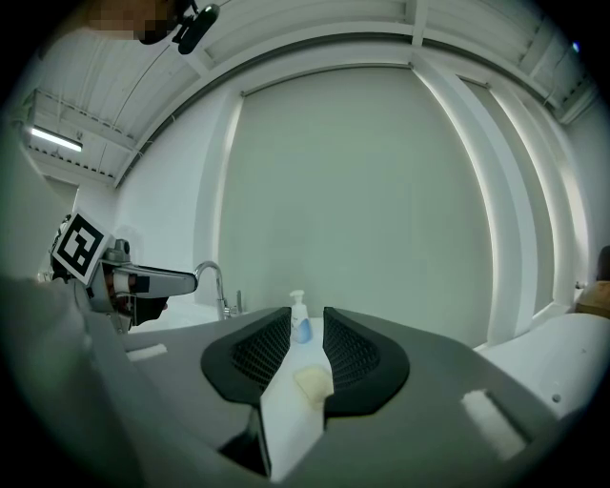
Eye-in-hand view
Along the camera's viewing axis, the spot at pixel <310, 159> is 68 centimetres out.
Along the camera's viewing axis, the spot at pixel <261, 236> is 70 centimetres out.
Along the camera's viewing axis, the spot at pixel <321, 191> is 65 centimetres out.
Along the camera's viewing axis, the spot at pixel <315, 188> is 66 centimetres out.
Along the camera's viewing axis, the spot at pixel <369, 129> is 62 centimetres out.
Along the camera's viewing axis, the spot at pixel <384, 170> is 58 centimetres out.
